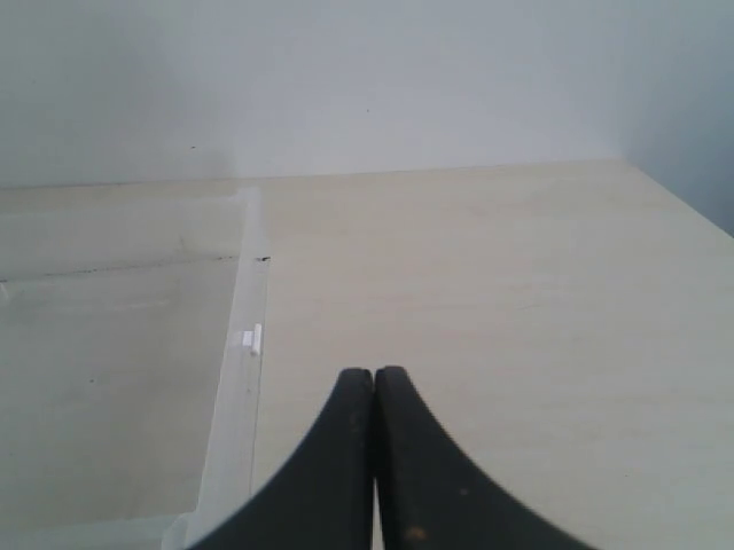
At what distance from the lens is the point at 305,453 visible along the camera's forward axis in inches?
3.31

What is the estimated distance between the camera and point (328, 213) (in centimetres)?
60.1

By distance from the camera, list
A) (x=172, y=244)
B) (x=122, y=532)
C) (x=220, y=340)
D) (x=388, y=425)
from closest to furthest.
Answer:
(x=388, y=425) → (x=122, y=532) → (x=220, y=340) → (x=172, y=244)

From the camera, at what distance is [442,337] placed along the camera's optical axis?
421 millimetres

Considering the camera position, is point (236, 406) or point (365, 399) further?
point (236, 406)

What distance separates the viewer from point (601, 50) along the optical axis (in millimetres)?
626

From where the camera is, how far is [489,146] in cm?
68.7

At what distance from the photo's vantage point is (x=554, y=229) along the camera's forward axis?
56.2 centimetres

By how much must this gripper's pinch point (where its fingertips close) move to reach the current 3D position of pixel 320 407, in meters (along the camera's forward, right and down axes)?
(0.246, -0.030, 0.066)

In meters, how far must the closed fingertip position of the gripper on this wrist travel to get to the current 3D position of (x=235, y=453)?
0.22

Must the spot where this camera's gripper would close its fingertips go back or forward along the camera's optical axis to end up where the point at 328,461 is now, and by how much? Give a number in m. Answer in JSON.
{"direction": "back", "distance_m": 0.039}

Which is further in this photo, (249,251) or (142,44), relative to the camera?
(142,44)

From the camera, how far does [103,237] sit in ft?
1.61

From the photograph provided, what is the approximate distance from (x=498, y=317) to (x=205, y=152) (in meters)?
0.40

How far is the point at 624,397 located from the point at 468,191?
0.32 m

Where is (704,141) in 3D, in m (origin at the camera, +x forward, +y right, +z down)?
(0.711, 0.423, -0.139)

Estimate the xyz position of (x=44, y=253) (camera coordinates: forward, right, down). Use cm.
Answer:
(48.8, -27.4, 0.1)

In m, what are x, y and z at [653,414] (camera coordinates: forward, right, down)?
(0.357, 0.180, 0.101)

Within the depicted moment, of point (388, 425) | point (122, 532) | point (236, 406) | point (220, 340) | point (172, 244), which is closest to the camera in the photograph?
point (388, 425)

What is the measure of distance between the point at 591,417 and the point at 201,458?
0.785 ft

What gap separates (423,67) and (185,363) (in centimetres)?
40.3

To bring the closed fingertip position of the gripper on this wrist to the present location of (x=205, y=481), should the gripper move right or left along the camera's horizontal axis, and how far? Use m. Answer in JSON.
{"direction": "left", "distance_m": 0.070}

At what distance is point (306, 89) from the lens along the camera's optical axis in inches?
24.54

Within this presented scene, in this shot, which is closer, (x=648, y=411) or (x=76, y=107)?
(x=648, y=411)

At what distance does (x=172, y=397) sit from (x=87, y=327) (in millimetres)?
115

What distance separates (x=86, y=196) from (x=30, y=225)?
180 mm

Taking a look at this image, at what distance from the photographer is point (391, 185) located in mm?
662
